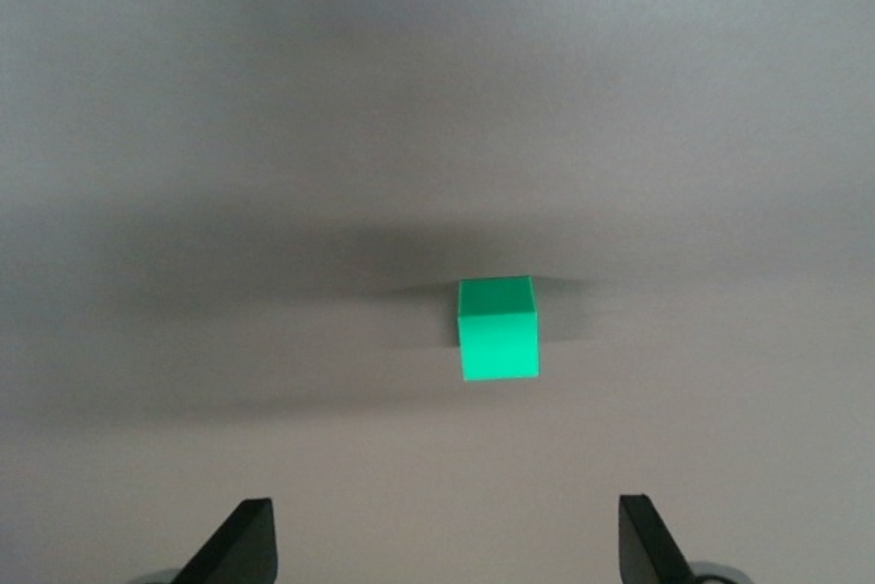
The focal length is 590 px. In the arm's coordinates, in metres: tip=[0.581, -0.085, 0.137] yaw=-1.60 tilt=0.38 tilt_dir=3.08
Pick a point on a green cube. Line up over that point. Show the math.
Green cube: pixel (498, 305)
Spot straight below the gripper: (460, 327)
Gap right in the image ≈ 0.017 m
Gap up in the image ≈ 0.005 m
Image right, in the arm's axes = (cos(yaw), sin(yaw)) = (cos(-1.60), sin(-1.60)) = (-0.029, -1.000)
Image up, in the arm's axes = (-sin(yaw), cos(yaw)) = (1.000, -0.029)
Move = gap right * image right + gap up * image up = 0.017 * (-0.029, -1.000) + 0.005 * (1.000, -0.029) = (0.005, -0.017) m
Goal = tip + move = (0.581, -0.085) + (0.005, -0.017) = (0.586, -0.102) m
Length of the move = sqrt(0.005^2 + (-0.017)^2) = 0.018 m
Lined up to begin with (within 0.02 m)? 0.018 < 0.02, so yes
